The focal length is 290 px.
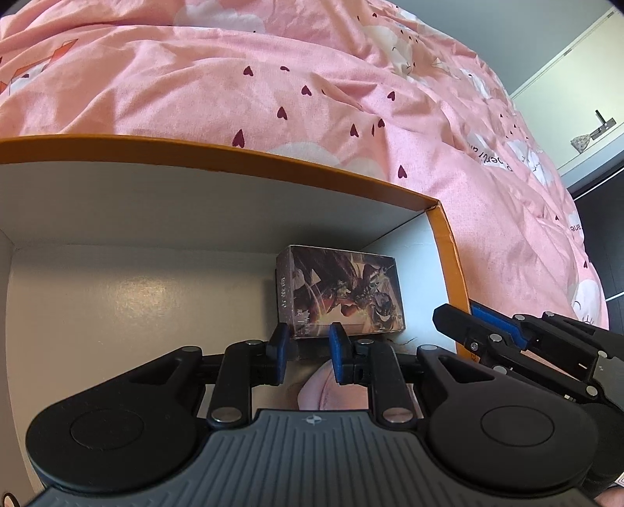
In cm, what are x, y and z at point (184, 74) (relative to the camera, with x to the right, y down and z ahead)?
(-11.1, -16.1, 19.5)

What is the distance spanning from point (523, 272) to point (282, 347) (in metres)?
0.277

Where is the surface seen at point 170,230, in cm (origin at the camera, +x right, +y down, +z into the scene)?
(-8.9, -1.9, 16.6)

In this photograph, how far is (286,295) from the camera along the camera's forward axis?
6.92 inches

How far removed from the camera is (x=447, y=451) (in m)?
0.045

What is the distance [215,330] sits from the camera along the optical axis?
19.1 cm

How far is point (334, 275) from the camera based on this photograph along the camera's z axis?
7.31 inches

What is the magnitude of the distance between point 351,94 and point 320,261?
25.2 centimetres

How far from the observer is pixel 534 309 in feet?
0.792

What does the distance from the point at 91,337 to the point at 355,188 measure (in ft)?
0.627

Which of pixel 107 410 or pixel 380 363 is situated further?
pixel 380 363

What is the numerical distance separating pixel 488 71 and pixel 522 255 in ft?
3.596

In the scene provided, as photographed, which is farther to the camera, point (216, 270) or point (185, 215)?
point (216, 270)

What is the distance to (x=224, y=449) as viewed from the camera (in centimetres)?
4.8

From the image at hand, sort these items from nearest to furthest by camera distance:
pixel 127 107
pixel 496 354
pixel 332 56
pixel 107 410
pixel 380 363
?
1. pixel 107 410
2. pixel 380 363
3. pixel 496 354
4. pixel 127 107
5. pixel 332 56

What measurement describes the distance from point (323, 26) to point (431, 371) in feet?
1.477

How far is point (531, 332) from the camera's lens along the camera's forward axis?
0.134 m

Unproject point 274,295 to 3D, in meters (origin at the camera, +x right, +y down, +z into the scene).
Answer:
(-0.029, 0.026, 0.221)

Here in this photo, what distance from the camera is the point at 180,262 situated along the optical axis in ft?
0.636

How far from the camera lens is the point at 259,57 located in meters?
0.298

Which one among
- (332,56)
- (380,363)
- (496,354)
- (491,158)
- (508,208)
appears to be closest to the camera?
(380,363)

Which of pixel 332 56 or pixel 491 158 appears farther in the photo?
pixel 491 158

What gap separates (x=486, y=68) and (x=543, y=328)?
1.230 metres
